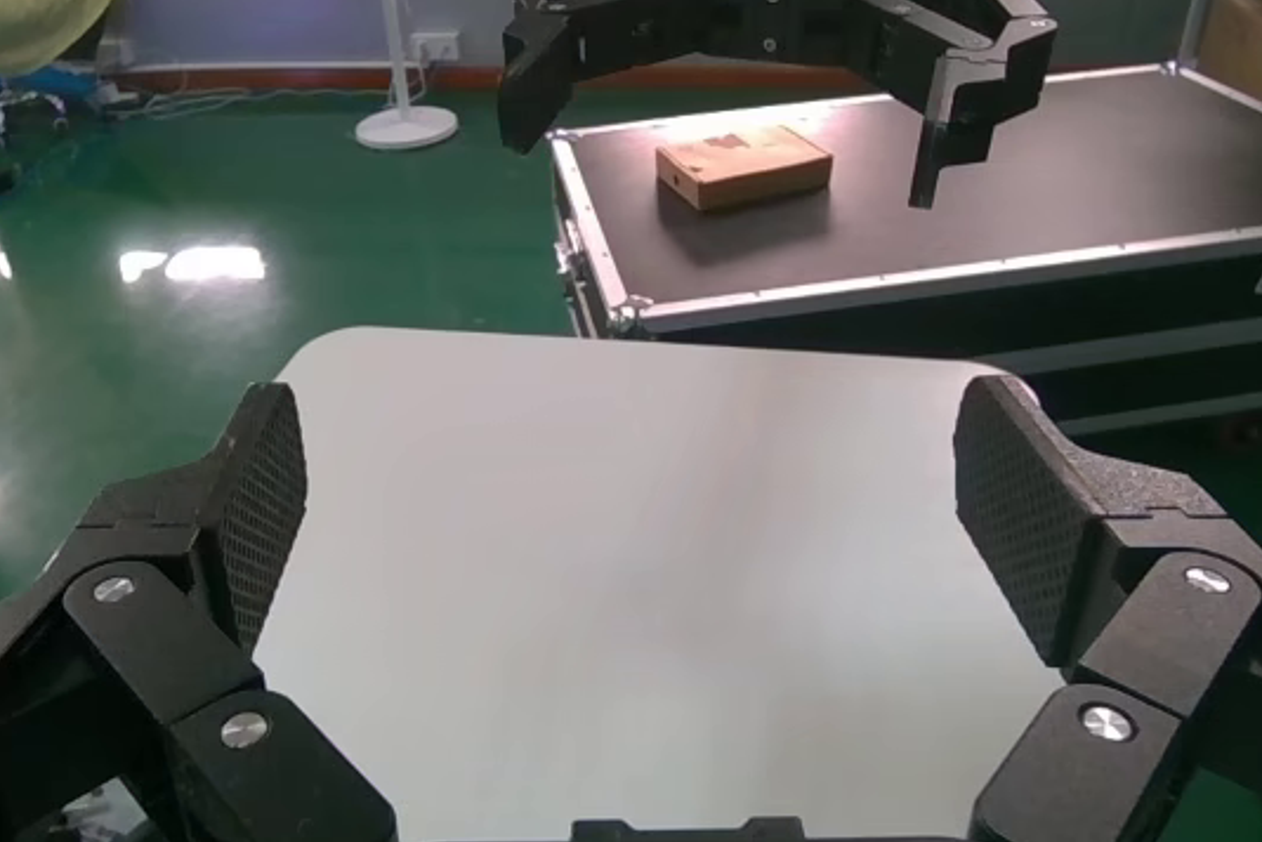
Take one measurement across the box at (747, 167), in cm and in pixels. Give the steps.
Real size ~ 26.6 cm
Edge pixels: (665, 181), (830, 154)
Size in the image = sqrt((830 - 665)**2 + (181 - 154)**2) = 167 px
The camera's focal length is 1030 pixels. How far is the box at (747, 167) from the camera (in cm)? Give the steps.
Distance = focal length * real size / size in the image = 1030 * 26.6 / 167 = 164.1 cm
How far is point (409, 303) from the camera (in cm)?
263.2
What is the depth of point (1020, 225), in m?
1.510
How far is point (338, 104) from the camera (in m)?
3.789
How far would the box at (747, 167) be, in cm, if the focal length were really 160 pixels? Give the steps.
Distance = focal length * real size / size in the image = 160 * 26.6 / 167 = 25.5 cm
